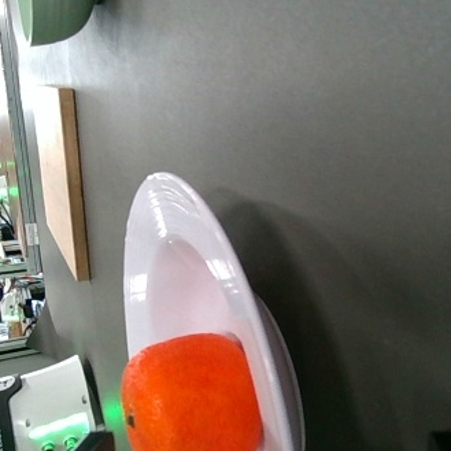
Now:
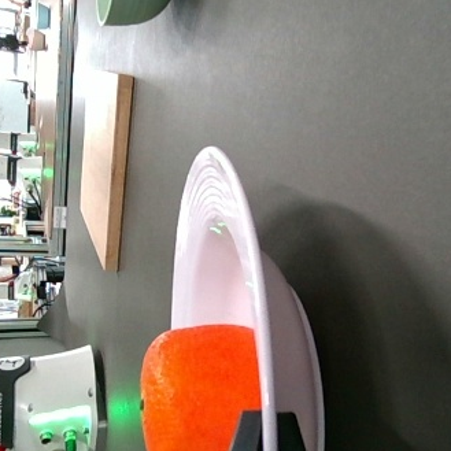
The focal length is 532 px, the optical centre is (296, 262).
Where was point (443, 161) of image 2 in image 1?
[321, 146]
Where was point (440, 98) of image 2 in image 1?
[312, 90]
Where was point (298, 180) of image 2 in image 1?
[219, 175]
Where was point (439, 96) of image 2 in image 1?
[310, 89]
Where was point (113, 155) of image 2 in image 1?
[66, 168]
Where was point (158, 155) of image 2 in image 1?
[105, 164]
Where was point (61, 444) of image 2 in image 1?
out of view
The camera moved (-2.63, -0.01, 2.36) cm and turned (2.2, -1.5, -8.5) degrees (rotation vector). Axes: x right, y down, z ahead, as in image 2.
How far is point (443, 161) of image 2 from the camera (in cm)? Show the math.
Match in image 1: (321, 146)
Lens distortion: small
Without the rotation = (321, 146) rotated by (-2.2, 1.5, 8.5) degrees = (350, 173)
Disparity in x = 350 − 443 = -93 px
Pixels from centre = 350 − 296 = 54 px
Depth = (focal length × move right − pixels from centre × move ahead) / disparity = (532 × (-2.63) − 54 × 2.36) / (-93) = (-1399.16 − 127.44) / (-93) = -1526.6 / (-93) = 16.4 cm
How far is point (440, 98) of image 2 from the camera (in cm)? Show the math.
Match in image 1: (312, 90)
Lens distortion: small
Without the rotation = (312, 90) rotated by (-2.2, 1.5, 8.5) degrees = (349, 117)
Disparity in x = 349 − 440 = -91 px
Pixels from centre = 349 − 296 = 53 px
Depth = (focal length × move right − pixels from centre × move ahead) / disparity = (532 × (-2.63) − 53 × 2.36) / (-91) = (-1399.16 − 125.08) / (-91) = -1524.24 / (-91) = 16.7 cm
